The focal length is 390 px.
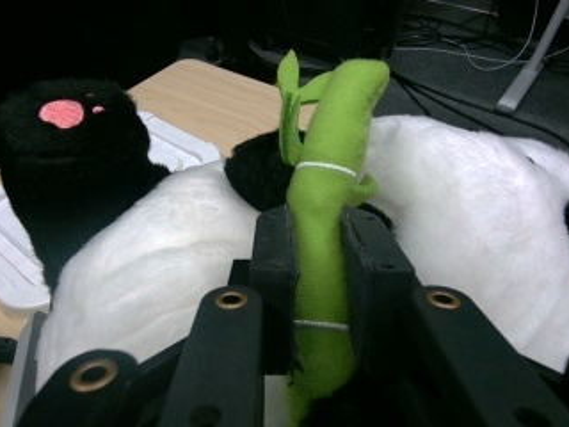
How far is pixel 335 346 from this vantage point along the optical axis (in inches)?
3.60

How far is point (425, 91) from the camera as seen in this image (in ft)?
5.501

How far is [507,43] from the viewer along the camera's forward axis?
1.955 metres

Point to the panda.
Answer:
(475, 221)

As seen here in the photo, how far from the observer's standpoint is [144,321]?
82 mm

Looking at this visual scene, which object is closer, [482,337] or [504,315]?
[482,337]

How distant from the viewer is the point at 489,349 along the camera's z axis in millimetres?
56

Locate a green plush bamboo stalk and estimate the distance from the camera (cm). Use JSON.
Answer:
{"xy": [324, 205], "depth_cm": 9.6}

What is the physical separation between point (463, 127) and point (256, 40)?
1027 mm

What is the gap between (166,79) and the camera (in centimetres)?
54.2

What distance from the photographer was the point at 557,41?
1883 millimetres

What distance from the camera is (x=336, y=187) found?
0.319 feet

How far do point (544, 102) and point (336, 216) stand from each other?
1934 mm

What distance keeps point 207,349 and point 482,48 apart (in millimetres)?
2282

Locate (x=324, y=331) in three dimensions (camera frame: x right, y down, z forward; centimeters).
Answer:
(0.9, 2.8, 9.1)

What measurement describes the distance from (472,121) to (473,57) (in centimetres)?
54.2

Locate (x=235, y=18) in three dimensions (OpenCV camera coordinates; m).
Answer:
(-0.200, -0.798, 1.574)

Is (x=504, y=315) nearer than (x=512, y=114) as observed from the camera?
Yes

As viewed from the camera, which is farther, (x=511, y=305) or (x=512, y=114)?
(x=512, y=114)
